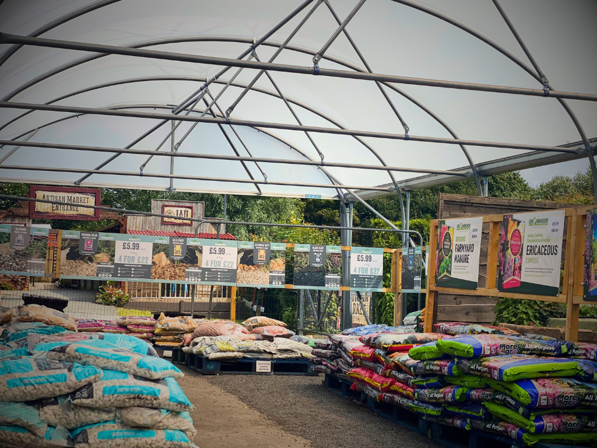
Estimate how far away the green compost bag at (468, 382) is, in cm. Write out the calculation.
Edge pixels: (445, 381), (485, 381)
Actual size ≈ 36.6 cm
Size in the image = 485 - 445 = 40 px
Focal length ≈ 580 px
Distance = focal length × actual size / size in the image = 580 × 36.6 / 40 = 530.7 cm
